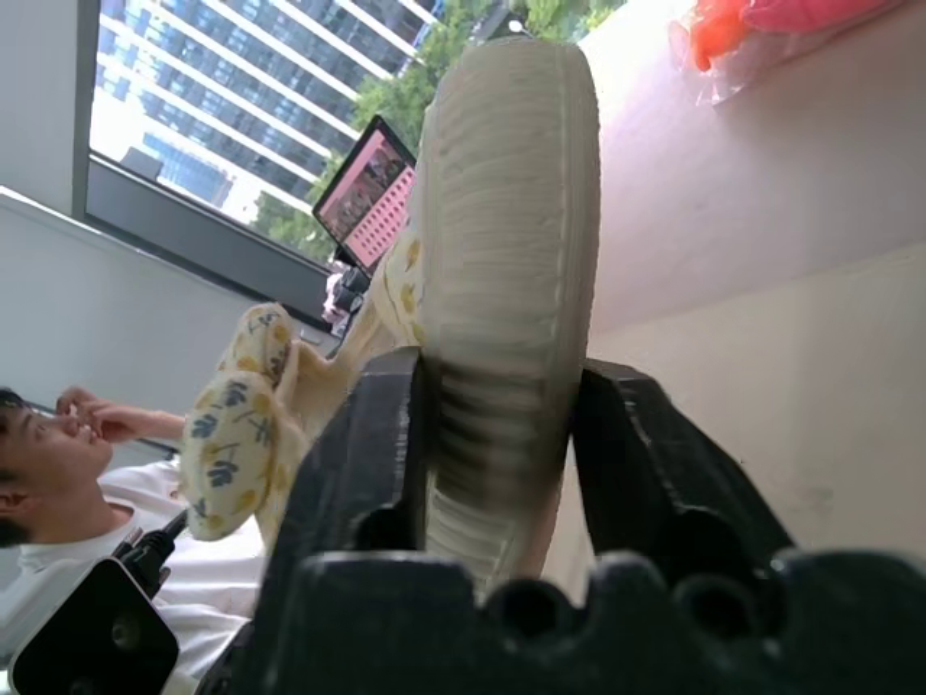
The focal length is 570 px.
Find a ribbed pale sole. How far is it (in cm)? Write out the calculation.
Location: (510, 144)
Endpoints: (423, 314), (589, 314)
Size in the image = 589 - 423 = 166 px
Physical size: about 2.7 cm
Depth = focal length * physical size / size in the image = 570 * 2.7 / 166 = 9.3 cm
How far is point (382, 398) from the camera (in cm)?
7.8
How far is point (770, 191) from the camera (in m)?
0.283
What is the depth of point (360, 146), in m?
0.821
